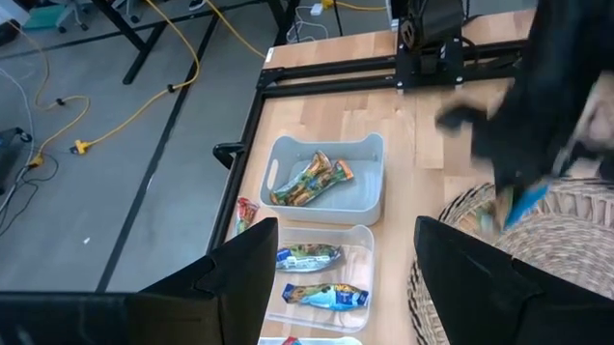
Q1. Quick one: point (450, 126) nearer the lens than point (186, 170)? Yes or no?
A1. Yes

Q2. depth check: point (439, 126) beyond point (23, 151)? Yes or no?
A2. No

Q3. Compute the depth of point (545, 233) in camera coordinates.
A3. 42.6 cm

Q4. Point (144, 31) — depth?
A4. 301.8 cm

